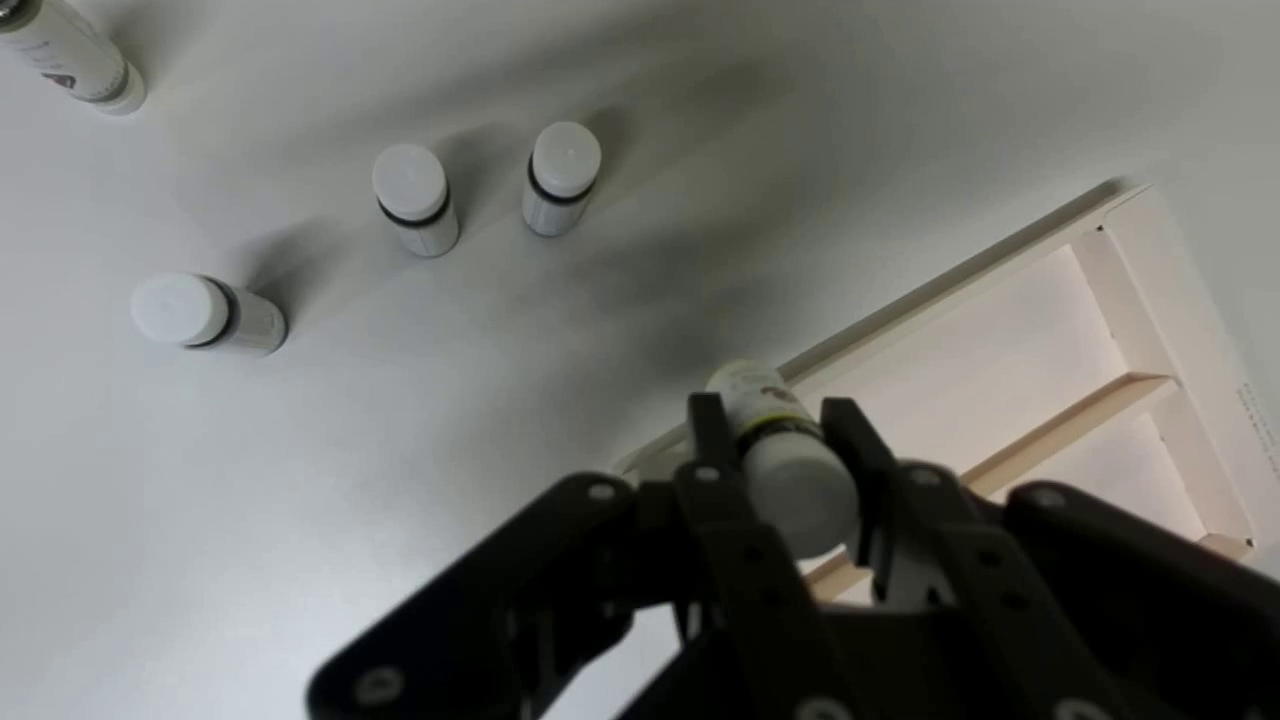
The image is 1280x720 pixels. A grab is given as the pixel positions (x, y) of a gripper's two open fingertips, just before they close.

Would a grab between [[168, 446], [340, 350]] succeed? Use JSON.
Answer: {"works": false, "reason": "misses"}

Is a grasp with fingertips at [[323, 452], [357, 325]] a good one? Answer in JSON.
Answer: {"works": false, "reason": "misses"}

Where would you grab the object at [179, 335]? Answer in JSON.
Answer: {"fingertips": [[198, 383], [235, 252]]}

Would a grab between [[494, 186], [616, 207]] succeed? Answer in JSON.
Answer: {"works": true}

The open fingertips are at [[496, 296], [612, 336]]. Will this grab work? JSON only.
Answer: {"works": false, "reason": "misses"}

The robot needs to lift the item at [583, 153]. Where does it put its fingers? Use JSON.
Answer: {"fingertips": [[500, 161], [614, 205]]}

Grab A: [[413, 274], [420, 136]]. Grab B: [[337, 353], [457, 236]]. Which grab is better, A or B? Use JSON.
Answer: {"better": "A", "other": "finger_hits_object"}

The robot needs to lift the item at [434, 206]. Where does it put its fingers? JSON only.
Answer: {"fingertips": [[352, 203], [482, 206]]}

